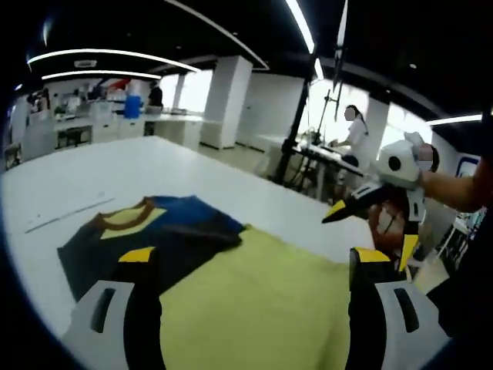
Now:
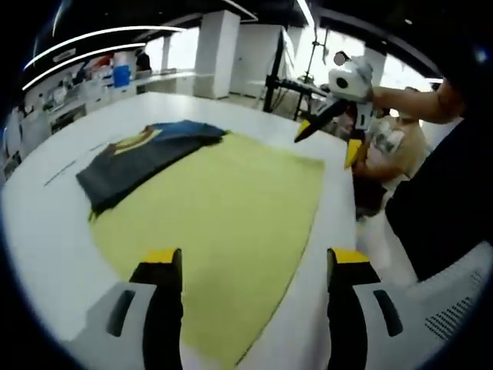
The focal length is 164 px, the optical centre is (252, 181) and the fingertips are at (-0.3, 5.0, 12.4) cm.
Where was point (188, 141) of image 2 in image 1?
[199, 242]
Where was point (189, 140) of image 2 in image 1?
[201, 241]
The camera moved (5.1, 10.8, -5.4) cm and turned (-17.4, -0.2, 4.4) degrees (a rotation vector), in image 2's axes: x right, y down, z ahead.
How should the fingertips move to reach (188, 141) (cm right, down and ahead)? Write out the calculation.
Same point in image 1: (199, 242)
Lens distortion: too large to triangulate
Depth: about 31.1 cm
Right of the camera: about -13.2 cm
Down from the camera: about -8.2 cm
Offset = (right, down, depth) - fingertips = (-13.2, -8.2, 31.1) - (-0.3, 5.0, 12.4) = (-12.9, -13.2, 18.7) cm
Between the fingers? no
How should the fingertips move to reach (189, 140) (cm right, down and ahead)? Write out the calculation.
Same point in image 1: (201, 241)
Lens distortion: too large to triangulate
Depth: about 31.3 cm
Right of the camera: about -13.0 cm
Down from the camera: about -8.4 cm
Offset = (right, down, depth) - fingertips = (-13.0, -8.4, 31.3) - (-0.3, 5.0, 12.4) = (-12.7, -13.4, 18.9) cm
Between the fingers? no
